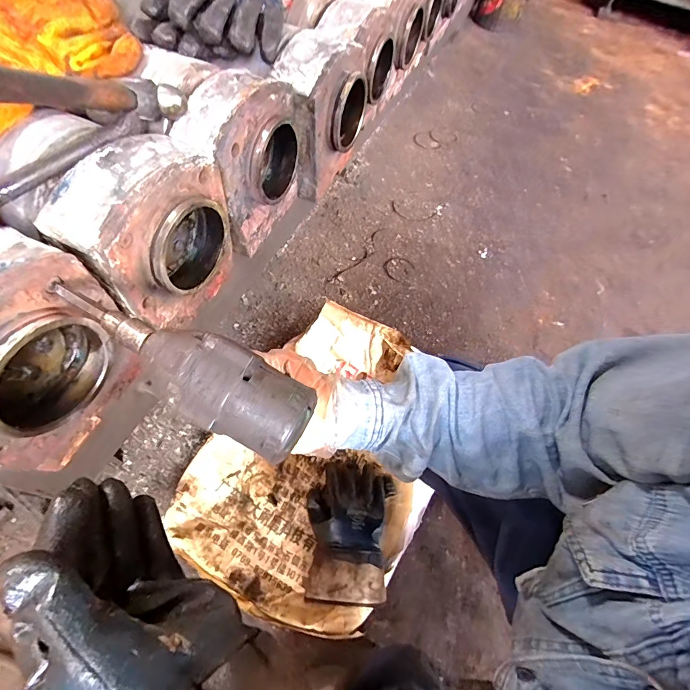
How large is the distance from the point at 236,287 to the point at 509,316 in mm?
780

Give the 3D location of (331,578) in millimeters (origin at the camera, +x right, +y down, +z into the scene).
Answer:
(-22, 390, 627)

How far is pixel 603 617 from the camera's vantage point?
254 millimetres

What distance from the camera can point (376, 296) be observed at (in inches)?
42.05

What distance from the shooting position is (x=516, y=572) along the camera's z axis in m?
0.401

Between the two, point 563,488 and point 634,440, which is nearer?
point 634,440

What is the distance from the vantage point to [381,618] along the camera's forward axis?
65.7cm

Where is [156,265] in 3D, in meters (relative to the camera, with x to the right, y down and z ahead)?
(-0.176, -0.074, 0.349)

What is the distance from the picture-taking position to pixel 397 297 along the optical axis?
1077mm

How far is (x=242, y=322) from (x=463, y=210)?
91.4 cm

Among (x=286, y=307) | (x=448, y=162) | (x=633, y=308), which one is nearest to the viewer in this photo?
(x=286, y=307)

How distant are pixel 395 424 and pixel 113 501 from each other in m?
0.224

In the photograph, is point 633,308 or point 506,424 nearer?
point 506,424

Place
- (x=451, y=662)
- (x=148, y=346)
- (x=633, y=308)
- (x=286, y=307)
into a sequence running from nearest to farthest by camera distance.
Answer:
(x=148, y=346), (x=451, y=662), (x=286, y=307), (x=633, y=308)

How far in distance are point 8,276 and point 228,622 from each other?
0.279 metres

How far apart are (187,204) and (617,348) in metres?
0.404

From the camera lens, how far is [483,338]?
102.4 centimetres

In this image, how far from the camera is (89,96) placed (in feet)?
1.025

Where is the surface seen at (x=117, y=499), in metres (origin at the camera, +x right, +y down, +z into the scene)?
(-0.171, 0.116, 0.282)

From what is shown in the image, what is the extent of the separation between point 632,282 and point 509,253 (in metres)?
0.423

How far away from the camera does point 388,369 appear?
2.977ft

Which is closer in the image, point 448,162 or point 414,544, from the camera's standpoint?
point 414,544

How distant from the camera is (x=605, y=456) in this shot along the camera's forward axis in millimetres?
296
